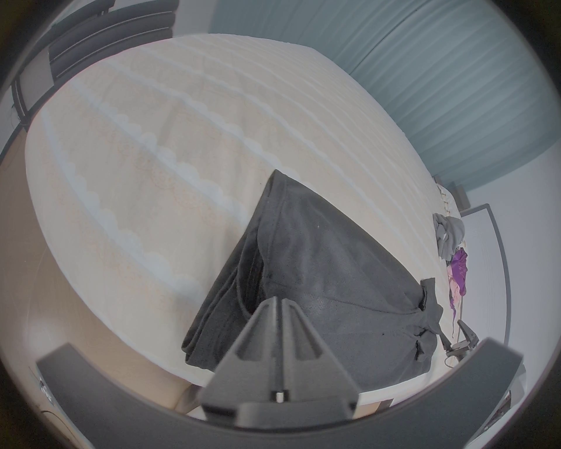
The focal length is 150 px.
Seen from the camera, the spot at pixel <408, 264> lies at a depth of 0.255 m.
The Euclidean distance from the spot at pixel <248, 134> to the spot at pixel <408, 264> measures 0.374 m.
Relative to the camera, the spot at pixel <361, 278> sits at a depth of 0.172 m.
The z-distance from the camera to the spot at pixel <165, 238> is 0.101 m.
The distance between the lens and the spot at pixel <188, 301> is 0.097 m.
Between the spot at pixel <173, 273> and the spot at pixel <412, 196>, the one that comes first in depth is the spot at pixel <173, 273>.
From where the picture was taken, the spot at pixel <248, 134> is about 0.163 m away.
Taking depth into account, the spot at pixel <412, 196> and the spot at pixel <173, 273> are 0.587 m apart.
